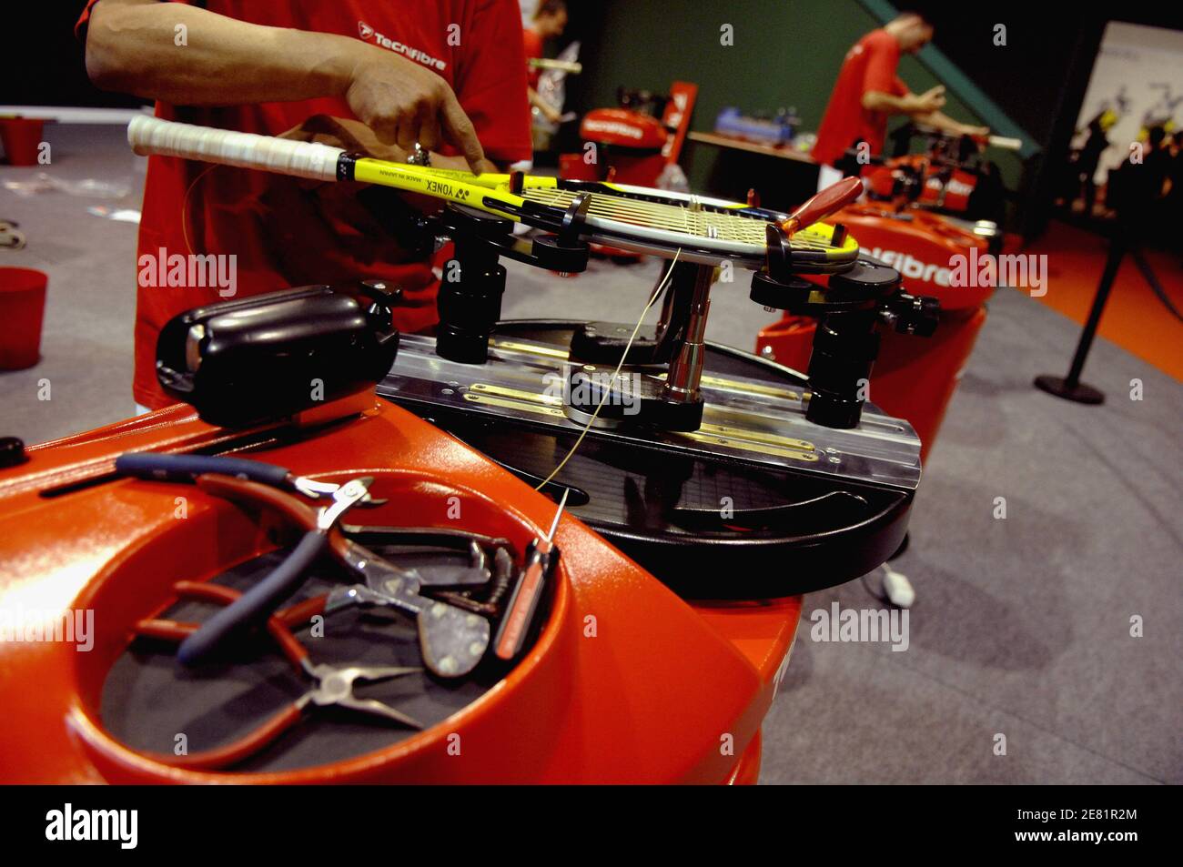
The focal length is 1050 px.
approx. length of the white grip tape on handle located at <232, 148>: 194 millimeters
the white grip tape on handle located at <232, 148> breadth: 29 millimeters
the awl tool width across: 18 millimeters
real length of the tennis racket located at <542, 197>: 673 millimeters
